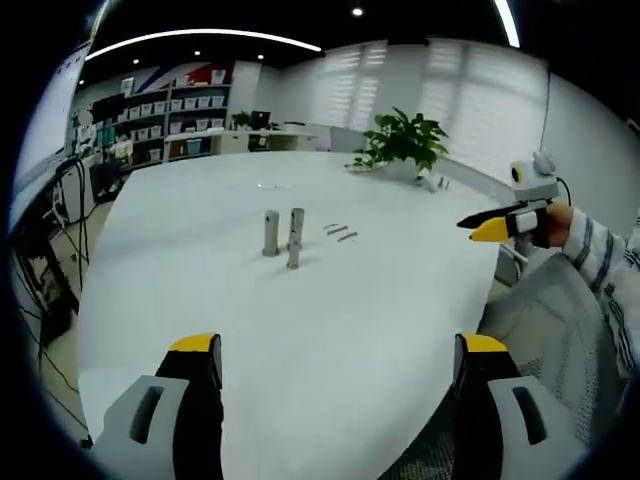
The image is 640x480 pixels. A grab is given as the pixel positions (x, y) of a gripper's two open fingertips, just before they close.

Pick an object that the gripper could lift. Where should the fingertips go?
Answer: [[283, 228], [308, 231]]

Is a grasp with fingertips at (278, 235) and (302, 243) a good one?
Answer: No

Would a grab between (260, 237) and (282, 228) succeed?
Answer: Yes

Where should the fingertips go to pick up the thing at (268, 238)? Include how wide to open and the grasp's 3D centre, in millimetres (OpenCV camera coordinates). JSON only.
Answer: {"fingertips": [[253, 234], [289, 231]], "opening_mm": 53, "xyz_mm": [-87, -17, 287]}

